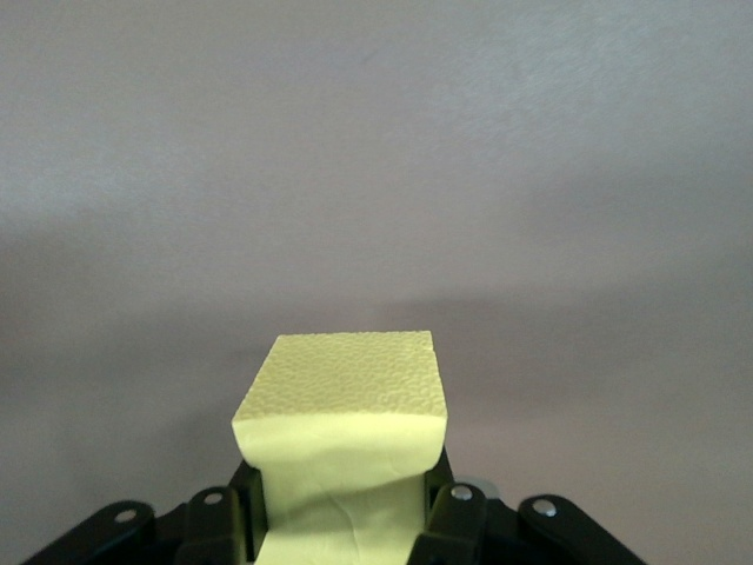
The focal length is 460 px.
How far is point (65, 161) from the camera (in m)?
0.238
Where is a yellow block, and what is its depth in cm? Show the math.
Pixel: (341, 418)
Endpoints: (239, 448), (441, 448)
Size in pixels = 441 - 239 = 202 px
Real size: about 5.3 cm
Distance = focal length * real size / size in pixels = 460 * 5.3 / 202 = 12.1 cm
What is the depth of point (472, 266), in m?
0.245
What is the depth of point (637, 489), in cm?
26.8
